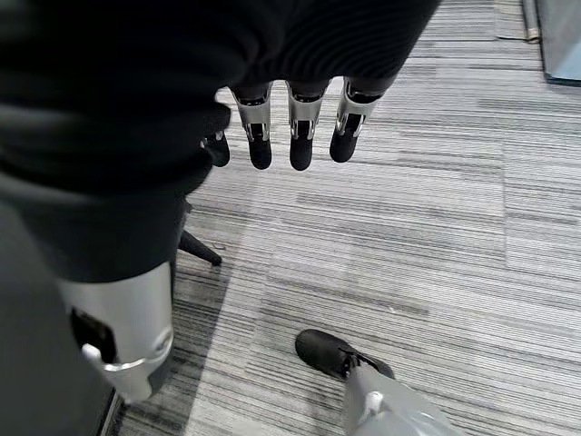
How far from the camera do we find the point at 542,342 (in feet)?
1.661

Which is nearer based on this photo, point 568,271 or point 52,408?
point 52,408

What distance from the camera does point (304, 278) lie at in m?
0.646

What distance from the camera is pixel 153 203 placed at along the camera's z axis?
0.067m

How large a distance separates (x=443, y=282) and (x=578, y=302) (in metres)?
0.224

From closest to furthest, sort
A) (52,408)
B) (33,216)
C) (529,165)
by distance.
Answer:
(33,216)
(52,408)
(529,165)

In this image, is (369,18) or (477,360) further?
(477,360)

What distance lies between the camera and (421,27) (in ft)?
0.250

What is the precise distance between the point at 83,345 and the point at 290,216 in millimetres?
642

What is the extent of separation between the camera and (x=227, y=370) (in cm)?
61.3

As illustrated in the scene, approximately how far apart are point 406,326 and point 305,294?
0.682ft

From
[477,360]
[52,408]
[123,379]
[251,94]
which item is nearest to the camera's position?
[123,379]

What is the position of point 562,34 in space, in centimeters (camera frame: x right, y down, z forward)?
(63.9, -44.0, 62.1)

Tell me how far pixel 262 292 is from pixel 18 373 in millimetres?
447

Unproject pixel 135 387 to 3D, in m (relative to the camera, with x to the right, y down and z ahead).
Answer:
(-0.043, 0.047, 0.088)

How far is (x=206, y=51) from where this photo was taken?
55 mm

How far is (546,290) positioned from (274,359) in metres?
0.535

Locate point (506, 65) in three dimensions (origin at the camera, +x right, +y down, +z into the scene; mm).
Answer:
(576, -416, 716)

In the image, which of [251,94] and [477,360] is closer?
[251,94]

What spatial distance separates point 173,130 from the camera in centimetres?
6.4

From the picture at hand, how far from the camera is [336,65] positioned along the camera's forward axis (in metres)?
0.081

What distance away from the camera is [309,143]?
171 mm

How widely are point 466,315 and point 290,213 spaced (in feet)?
1.375
